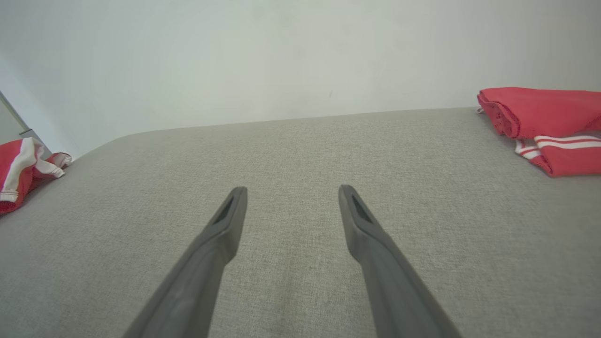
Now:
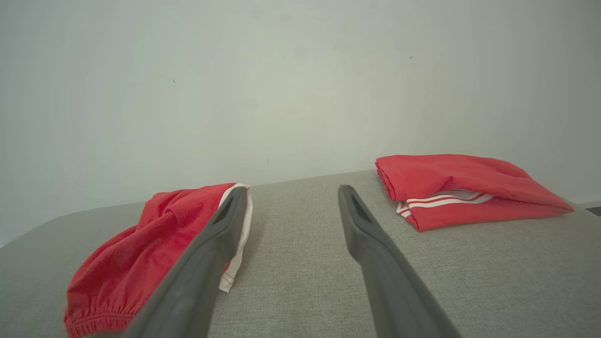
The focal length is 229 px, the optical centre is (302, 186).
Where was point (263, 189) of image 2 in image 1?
[331, 119]
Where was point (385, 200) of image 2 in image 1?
[496, 138]
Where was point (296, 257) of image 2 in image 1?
[386, 188]
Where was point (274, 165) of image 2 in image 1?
[339, 99]
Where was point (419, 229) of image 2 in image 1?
[553, 173]
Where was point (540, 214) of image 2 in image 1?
out of view
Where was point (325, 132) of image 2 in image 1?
[408, 59]
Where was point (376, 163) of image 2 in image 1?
[480, 95]
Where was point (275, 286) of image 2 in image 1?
hidden
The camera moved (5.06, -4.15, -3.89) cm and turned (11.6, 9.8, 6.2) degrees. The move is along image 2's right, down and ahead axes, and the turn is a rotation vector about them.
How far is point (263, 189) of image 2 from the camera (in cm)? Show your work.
Match in image 1: (331, 119)
Lens distortion: small
Without the rotation = (331, 119) rotated by (-11.6, -9.8, -6.2) degrees = (287, 167)
Disparity in x = 287 - 263 = 24 px
Pixels from centre = 287 - 302 = -15 px
Depth = (focal length · move right - pixels from centre · move ahead) / disparity = (229 · 5.06 - (-15) · (-3.89)) / 24 = (1158.74 - 58.35) / 24 = 1100.39 / 24 = 45.8 cm
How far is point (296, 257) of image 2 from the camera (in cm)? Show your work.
Match in image 1: (386, 188)
Lens distortion: small
Without the rotation = (386, 188) rotated by (-11.6, -9.8, -6.2) degrees = (347, 227)
Disparity in x = 347 - 296 = 51 px
Pixels from centre = 347 - 302 = 45 px
Depth = (focal length · move right - pixels from centre · move ahead) / disparity = (229 · 5.06 - 45 · (-3.89)) / 51 = (1158.74 - (-175.05)) / 51 = 1333.79 / 51 = 26.2 cm
